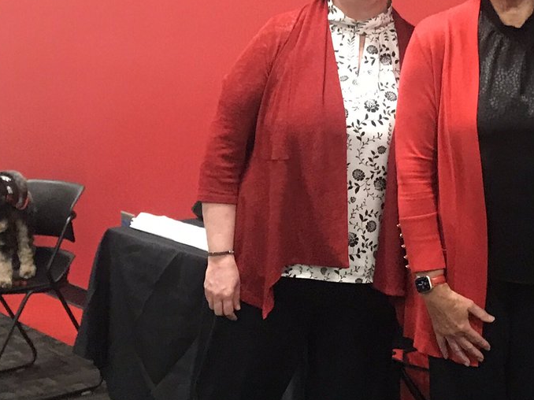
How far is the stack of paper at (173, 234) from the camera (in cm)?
297.7
